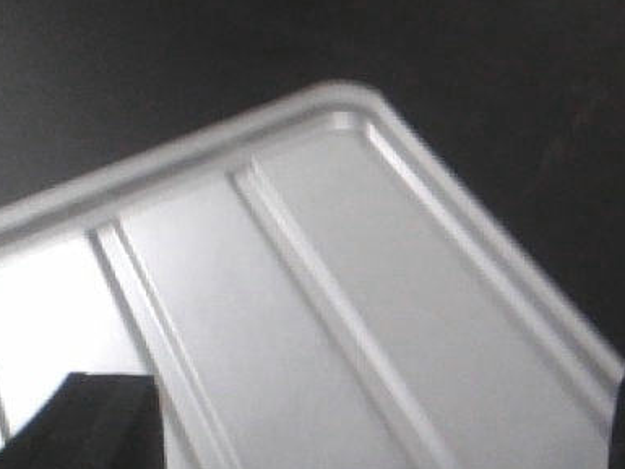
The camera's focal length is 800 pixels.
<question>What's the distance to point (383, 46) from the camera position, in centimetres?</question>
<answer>34.2 cm</answer>
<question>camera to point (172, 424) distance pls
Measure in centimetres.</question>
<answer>22.8 cm</answer>
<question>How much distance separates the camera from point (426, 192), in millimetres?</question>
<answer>271 mm</answer>
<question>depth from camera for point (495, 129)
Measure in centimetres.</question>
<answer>29.9 cm</answer>
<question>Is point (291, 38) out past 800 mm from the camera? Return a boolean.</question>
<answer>false</answer>
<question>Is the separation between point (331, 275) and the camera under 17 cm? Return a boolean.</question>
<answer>false</answer>
